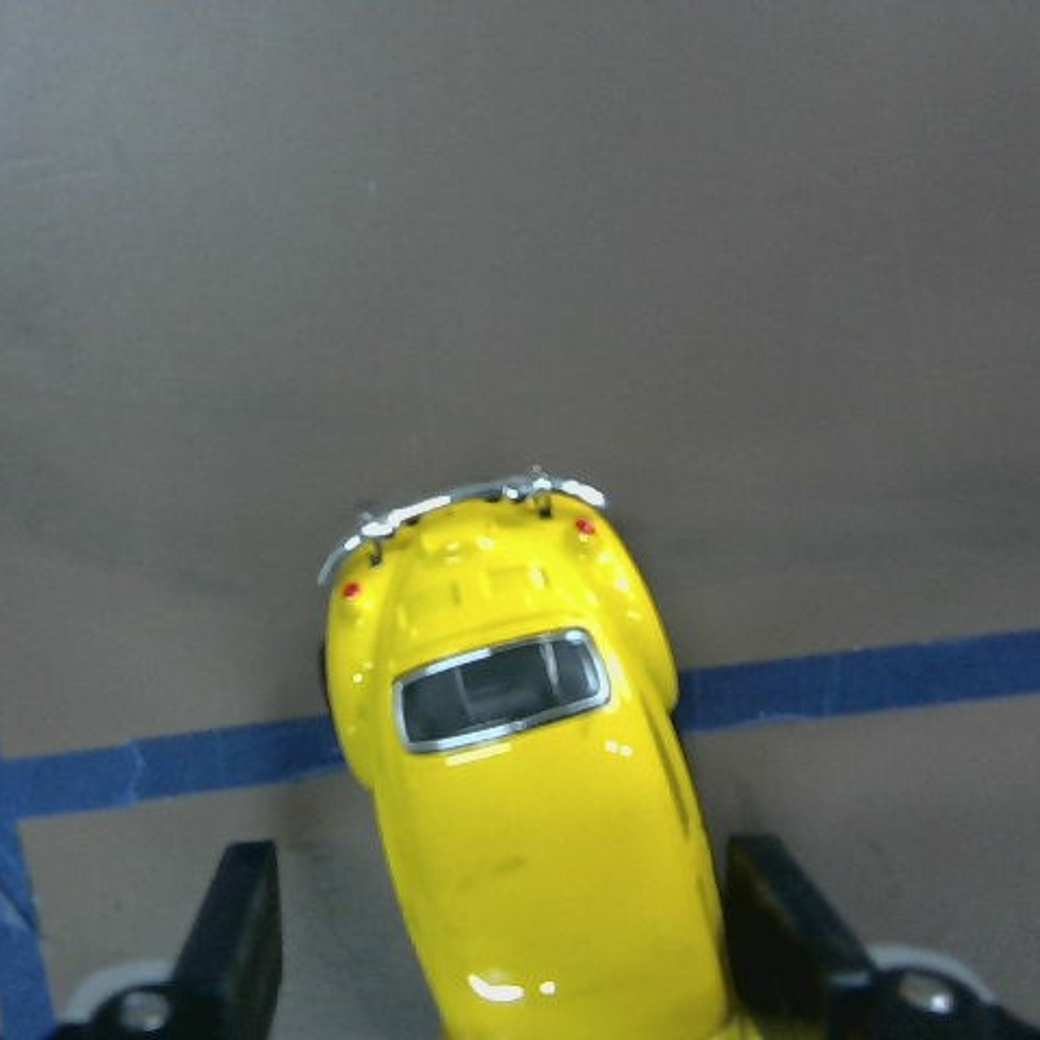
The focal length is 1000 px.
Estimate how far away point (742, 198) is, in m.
0.14
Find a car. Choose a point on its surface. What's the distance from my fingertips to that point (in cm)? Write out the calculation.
Where the fingertips would meet: at (501, 889), depth ≈ 16.0 cm
Car: at (499, 670), depth ≈ 12.6 cm
Forward = object depth − fingertip depth = 12.6 − 16.0 = -3.4 cm
Right of the fingertips ≈ -0.3 cm
Down from the fingertips ≈ -4.0 cm
Total distance = √(forward² + right² + down²) = √((-3.4)² + (-0.3)² + (-4.0)²) = 5.3 cm
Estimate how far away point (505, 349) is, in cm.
14.9
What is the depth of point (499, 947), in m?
0.12
